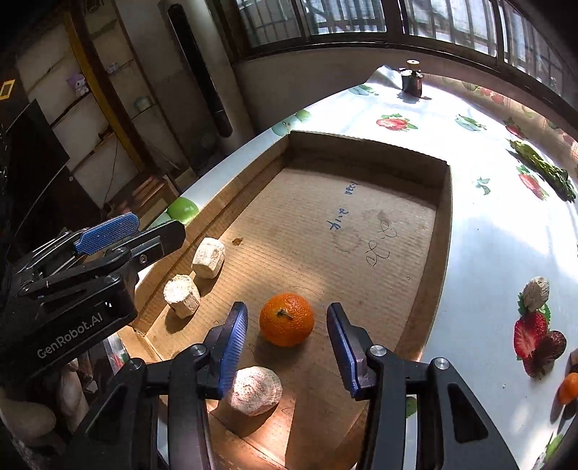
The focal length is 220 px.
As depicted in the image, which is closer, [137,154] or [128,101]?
[128,101]

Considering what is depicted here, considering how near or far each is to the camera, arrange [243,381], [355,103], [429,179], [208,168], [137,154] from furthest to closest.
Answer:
[208,168] > [137,154] > [355,103] > [429,179] > [243,381]

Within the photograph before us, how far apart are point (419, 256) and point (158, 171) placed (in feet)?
5.621

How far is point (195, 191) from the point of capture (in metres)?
0.257

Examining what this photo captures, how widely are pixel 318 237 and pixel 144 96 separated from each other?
6.176 feet

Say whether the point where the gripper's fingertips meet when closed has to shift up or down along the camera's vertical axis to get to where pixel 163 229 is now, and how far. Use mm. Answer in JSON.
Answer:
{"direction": "up", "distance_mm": 48}

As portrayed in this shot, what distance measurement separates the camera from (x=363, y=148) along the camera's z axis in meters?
0.217

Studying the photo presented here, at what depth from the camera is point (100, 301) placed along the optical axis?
51 mm

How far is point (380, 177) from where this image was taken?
0.718 feet

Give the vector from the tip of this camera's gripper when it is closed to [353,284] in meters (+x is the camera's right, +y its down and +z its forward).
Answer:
(0.049, -0.010, 0.029)

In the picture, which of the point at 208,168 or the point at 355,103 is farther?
the point at 208,168

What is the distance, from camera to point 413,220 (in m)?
0.179

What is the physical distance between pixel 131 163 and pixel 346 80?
5.720 feet

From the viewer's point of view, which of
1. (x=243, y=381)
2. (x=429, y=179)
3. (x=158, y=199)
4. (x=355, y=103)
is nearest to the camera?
(x=243, y=381)

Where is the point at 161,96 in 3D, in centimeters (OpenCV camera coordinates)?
(-97.5, -120.3, 123.3)

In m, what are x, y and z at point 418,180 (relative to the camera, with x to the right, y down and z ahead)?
(0.143, -0.074, 0.200)

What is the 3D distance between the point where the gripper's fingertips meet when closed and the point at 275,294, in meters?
0.041

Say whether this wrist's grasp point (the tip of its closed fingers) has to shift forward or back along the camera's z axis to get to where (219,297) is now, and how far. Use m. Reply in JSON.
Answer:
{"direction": "forward", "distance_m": 0.050}

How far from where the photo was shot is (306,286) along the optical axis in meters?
0.167

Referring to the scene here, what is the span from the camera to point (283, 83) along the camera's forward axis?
129.2cm

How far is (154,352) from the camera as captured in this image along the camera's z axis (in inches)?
6.17

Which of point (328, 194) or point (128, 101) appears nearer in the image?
point (328, 194)

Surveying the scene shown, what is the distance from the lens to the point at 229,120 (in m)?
1.536

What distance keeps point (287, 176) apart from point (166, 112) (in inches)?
69.69

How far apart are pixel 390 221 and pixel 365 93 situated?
1.328ft

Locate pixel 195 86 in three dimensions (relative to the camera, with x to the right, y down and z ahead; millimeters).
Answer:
(-737, -1345, 1350)

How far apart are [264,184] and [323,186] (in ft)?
0.230
